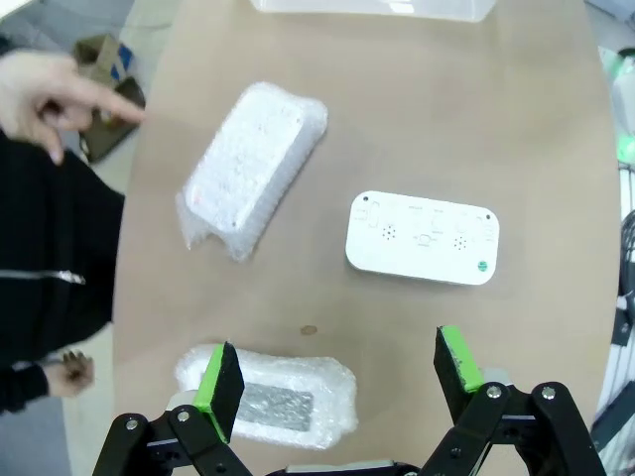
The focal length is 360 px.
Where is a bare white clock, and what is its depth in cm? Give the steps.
Location: (421, 238)
Endpoints: (417, 277), (428, 200)
Size in the image = √((428 - 417)² + (277 - 200)²) = 78 px
True size ≈ 6.9 cm
Distance = focal length · true size / size in the image = 360 · 6.9 / 78 = 31.8 cm
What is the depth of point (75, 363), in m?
0.50
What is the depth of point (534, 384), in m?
0.32
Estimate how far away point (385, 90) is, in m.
0.37
